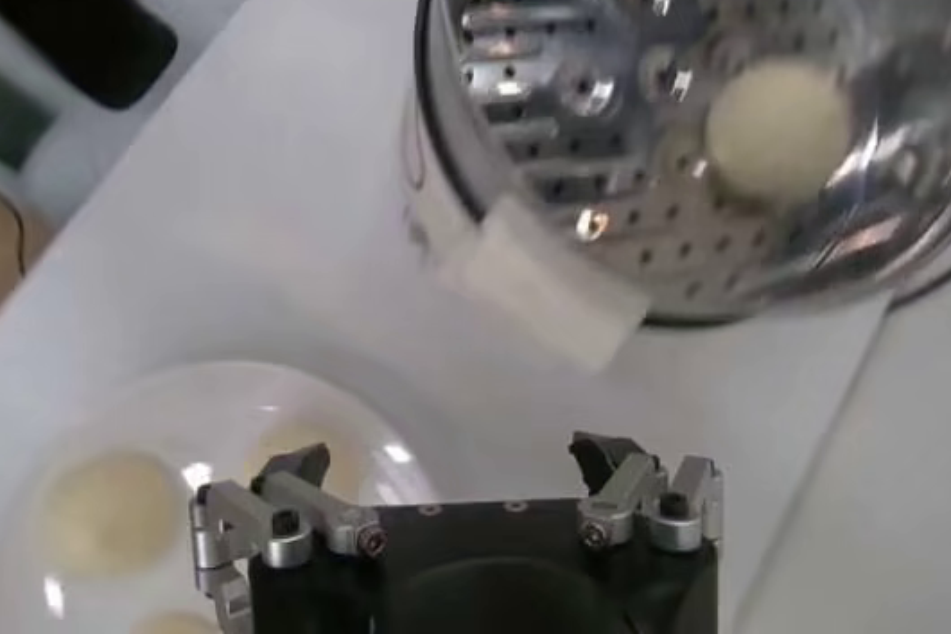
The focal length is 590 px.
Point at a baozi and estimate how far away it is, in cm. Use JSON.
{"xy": [776, 128], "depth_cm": 31.0}
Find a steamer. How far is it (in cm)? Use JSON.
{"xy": [560, 135], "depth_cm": 33.3}
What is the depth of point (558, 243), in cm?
26.8
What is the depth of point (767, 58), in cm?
35.4
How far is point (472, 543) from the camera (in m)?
0.149
